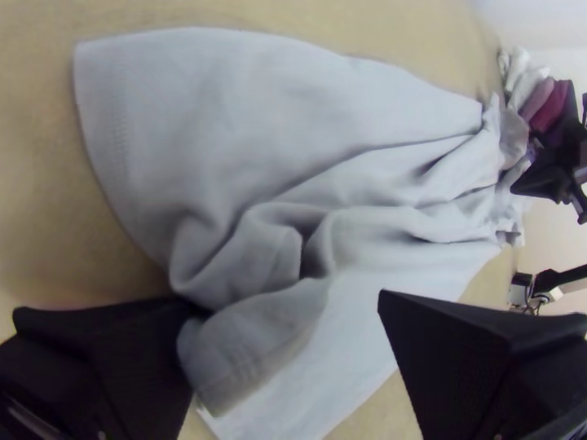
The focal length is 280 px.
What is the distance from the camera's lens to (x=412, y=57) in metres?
0.16

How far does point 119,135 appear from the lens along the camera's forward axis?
0.07 m

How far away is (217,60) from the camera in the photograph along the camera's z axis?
8.7 cm

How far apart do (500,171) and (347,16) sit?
30.7 centimetres

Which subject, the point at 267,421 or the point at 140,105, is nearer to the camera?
the point at 140,105

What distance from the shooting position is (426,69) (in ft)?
0.57

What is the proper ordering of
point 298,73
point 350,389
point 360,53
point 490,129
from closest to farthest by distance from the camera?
point 298,73, point 360,53, point 350,389, point 490,129

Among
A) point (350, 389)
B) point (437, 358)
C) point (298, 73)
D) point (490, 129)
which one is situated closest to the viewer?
point (437, 358)

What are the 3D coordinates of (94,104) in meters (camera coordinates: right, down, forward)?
(-0.062, -0.036, 0.066)

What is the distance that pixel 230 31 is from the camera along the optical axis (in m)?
0.09

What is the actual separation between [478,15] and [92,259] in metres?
0.57

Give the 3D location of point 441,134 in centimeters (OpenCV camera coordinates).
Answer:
(10.9, -6.4, 18.2)

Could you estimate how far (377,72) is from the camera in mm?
138

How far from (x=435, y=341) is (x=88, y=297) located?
0.11m

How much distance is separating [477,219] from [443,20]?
0.20 metres

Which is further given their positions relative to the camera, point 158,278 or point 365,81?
point 365,81

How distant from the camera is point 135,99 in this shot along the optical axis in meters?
0.07

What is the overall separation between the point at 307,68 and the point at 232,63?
0.115ft

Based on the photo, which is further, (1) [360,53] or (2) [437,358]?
(1) [360,53]

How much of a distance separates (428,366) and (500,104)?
454 millimetres

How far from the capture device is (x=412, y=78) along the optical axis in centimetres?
15.8

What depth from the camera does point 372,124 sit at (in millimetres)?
137

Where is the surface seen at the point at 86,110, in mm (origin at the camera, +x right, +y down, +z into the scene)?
(-63, -34, 64)
